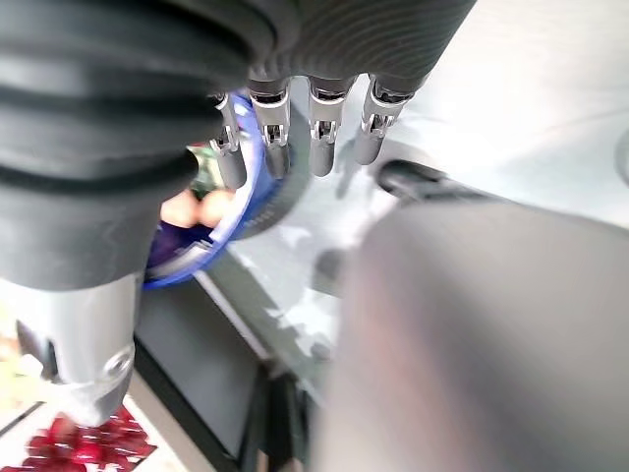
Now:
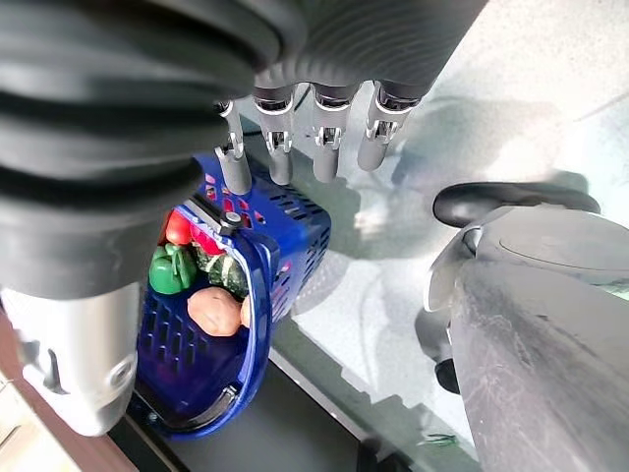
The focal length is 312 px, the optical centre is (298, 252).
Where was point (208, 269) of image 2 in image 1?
hidden
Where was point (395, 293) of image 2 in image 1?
[326, 237]
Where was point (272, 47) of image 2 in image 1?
on the gripper
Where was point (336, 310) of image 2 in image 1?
[272, 242]
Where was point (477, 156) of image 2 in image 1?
[419, 140]
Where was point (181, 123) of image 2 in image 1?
on the gripper
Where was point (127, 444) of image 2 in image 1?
hidden
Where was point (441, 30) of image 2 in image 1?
on the gripper
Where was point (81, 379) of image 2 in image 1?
on the gripper
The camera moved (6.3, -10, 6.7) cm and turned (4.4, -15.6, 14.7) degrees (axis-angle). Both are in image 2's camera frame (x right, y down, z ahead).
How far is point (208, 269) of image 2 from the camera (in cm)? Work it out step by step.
Match in image 1: hidden, so can't triangulate
Depth ≈ 52.7 cm
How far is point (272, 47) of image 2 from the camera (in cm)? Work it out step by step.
Match in image 1: it moves with the camera, so can't triangulate
Depth ≈ 6.1 cm
